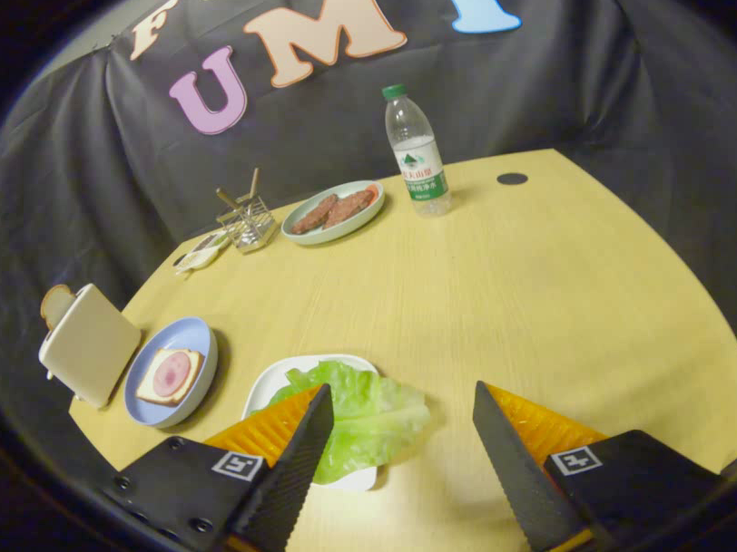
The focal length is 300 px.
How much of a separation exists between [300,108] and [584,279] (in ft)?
2.671

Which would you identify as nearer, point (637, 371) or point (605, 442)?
point (605, 442)

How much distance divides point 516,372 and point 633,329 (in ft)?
0.407

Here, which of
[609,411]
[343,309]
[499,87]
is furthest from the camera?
[499,87]

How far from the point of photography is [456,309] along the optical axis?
0.296 metres

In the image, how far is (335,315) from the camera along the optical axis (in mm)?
358

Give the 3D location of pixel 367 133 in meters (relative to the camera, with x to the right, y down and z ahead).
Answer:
(-0.016, -0.442, 0.723)

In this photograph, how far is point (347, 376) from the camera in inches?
9.16

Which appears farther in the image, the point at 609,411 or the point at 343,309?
the point at 343,309

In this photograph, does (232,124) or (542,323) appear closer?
(542,323)

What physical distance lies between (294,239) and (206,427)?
384 mm

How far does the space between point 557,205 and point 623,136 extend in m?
0.521

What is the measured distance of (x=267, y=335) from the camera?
1.225 feet

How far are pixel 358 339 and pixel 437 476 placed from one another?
0.596ft

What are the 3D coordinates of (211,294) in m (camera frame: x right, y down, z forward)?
(-0.311, 0.040, 0.530)

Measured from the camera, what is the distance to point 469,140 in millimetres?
661

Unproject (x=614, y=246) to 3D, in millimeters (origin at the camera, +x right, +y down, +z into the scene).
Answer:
(293, -43, 268)

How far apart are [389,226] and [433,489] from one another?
0.431 meters

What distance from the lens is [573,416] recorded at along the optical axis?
158 mm

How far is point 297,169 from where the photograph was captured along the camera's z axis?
0.830 metres

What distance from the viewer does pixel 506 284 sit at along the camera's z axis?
29.7cm

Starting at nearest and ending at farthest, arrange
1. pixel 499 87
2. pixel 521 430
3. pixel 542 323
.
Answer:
pixel 521 430 < pixel 542 323 < pixel 499 87

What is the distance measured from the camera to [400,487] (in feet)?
0.553
